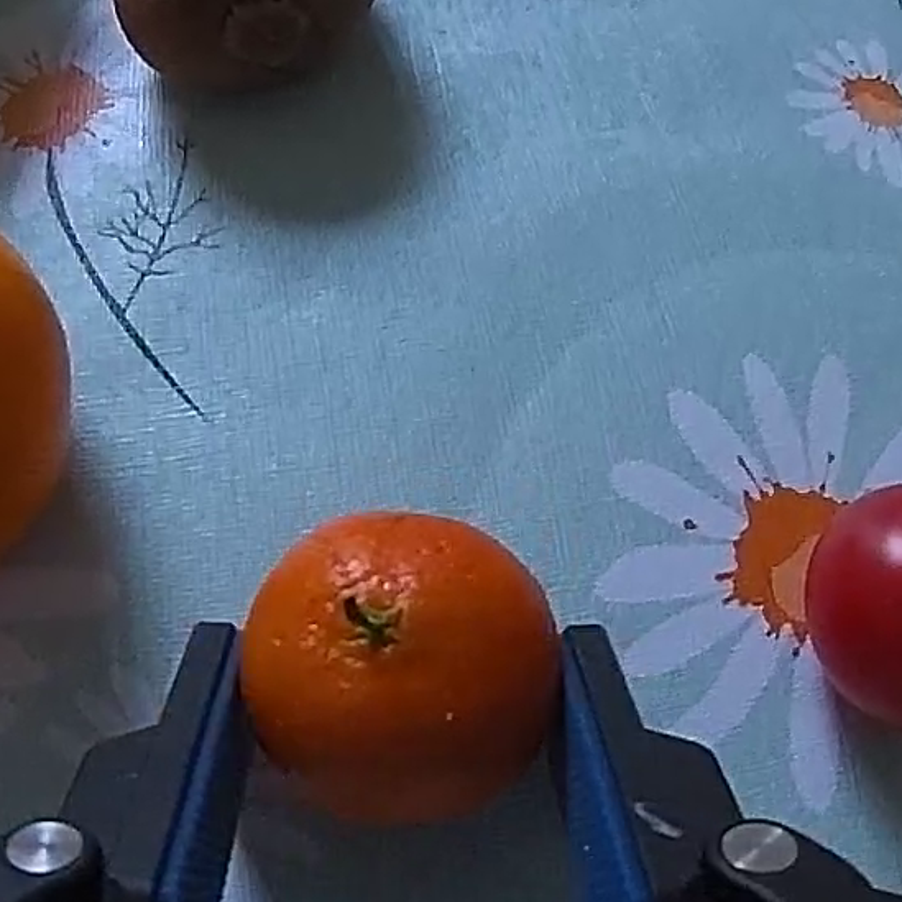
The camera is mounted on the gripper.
Would a 50 millimeters slot accommodate the small mandarin widthwise? Return a boolean.
True

